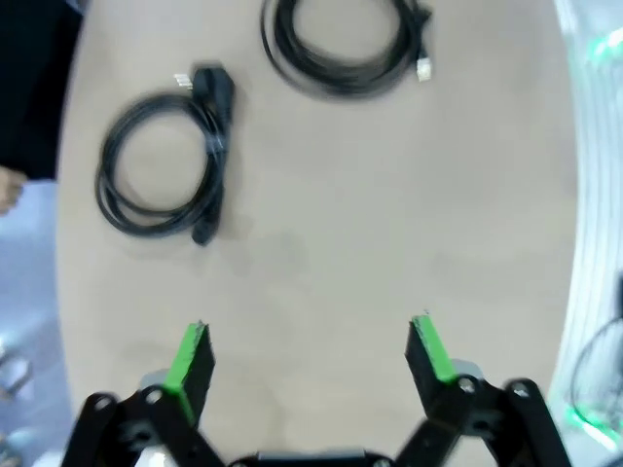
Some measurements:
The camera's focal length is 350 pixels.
The z-distance from the camera to the surface at (103, 368) is 35.6 centimetres.
The z-distance from the camera to the surface at (494, 409) is 9.0 centimetres.
The z-distance from the camera to the surface at (83, 332) is 35.7 centimetres.
